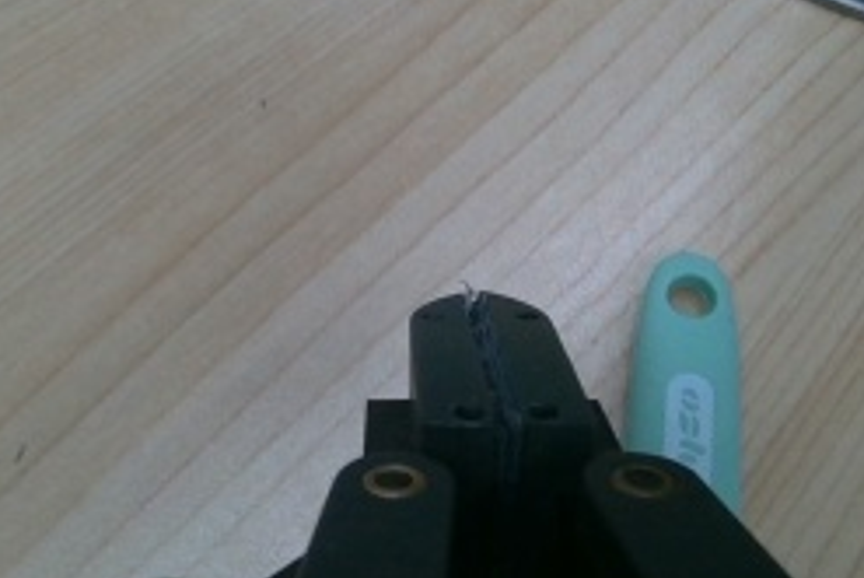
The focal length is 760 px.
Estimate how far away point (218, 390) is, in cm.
13.2
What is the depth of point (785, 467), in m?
0.120
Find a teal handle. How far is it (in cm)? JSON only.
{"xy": [680, 429], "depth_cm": 11.6}
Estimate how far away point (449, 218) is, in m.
0.140
